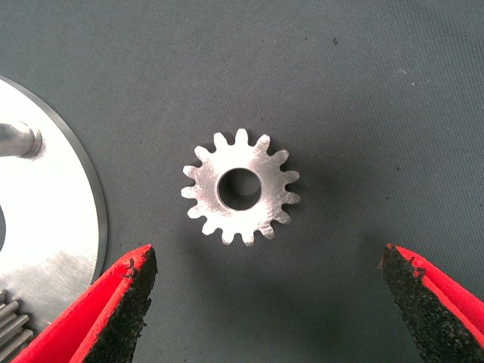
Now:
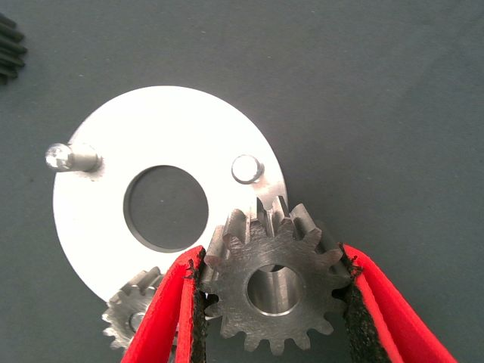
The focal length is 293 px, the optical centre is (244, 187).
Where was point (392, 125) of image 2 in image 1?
[173, 28]
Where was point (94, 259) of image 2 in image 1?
out of view
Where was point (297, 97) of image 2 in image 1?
[49, 32]
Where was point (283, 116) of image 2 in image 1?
[44, 63]
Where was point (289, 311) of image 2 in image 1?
moved
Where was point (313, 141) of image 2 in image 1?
[89, 81]
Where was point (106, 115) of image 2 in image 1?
out of view
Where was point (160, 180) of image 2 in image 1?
out of view
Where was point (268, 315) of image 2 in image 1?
moved
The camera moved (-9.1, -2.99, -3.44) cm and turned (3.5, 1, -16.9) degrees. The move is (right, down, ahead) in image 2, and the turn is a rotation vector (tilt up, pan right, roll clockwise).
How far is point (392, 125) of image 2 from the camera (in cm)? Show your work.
Match in image 1: (173, 28)
Lens distortion: small
Without the rotation = (173, 28) rotated by (-3.5, -1, 16.9) degrees = (215, 36)
Disparity in x = 215 − 392 = -177 px
Pixels from centre = 215 − 244 = -29 px
Depth = (focal length × move right − pixels from centre × move ahead) / disparity = (293 × (-9.1) − (-29) × (-3.44)) / (-177) = (-2666.3 − 99.76) / (-177) = -2766.06 / (-177) = 15.6 cm
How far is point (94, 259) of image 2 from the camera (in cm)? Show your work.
Match in image 1: out of view, so can't triangulate
Depth ≈ 16.6 cm
